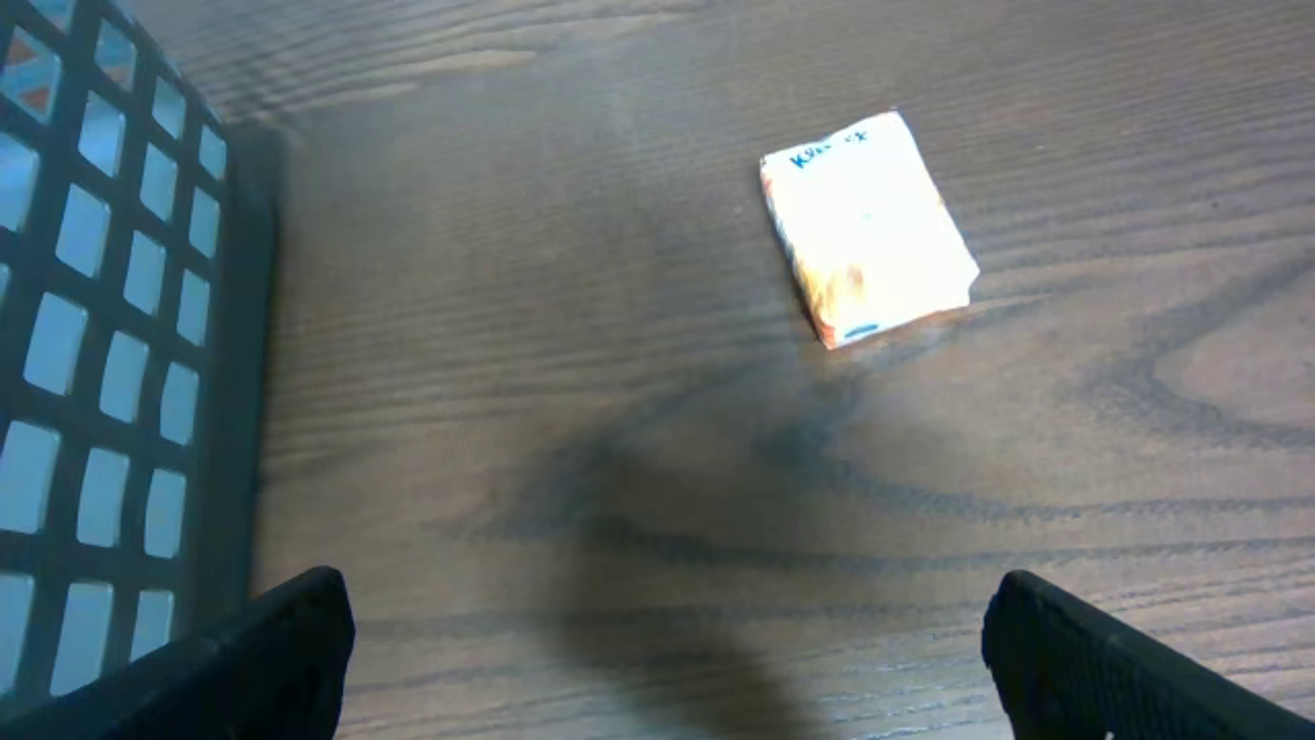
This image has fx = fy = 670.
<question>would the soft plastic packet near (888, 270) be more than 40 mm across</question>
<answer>yes</answer>
